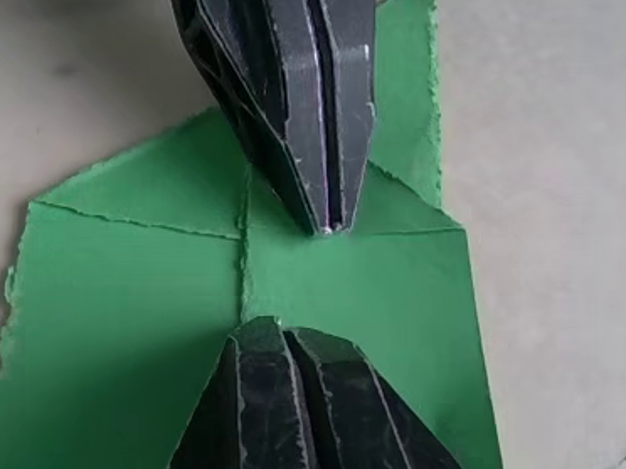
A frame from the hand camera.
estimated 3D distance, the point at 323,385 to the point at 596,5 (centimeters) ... 12
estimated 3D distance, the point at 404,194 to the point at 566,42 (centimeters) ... 6
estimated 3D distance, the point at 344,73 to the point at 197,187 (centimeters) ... 3
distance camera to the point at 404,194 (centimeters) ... 12
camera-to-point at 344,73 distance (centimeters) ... 11
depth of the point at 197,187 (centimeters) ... 12
